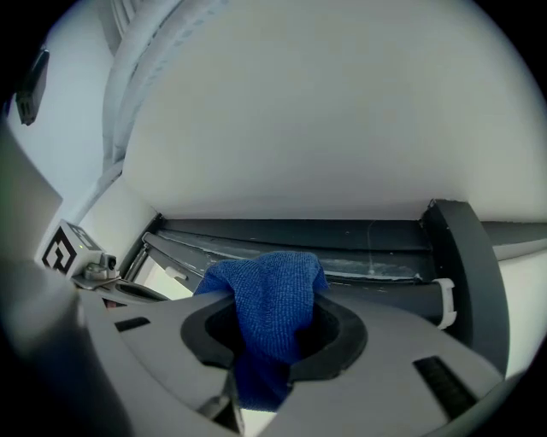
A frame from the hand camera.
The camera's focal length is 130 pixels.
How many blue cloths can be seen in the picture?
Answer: There is one blue cloth.
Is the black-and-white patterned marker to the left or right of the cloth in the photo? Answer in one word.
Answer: Left
Does the fuzzy blue cloth seen at (271, 295) lie beyond 0.14 meters of the camera? Yes or no?
Answer: no
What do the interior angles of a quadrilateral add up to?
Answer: 360 degrees
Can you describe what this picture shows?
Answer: A wide-angle wrist view shows a gripper with a blue cloth between its jaws, in front of a pale surface with dark grey trim.
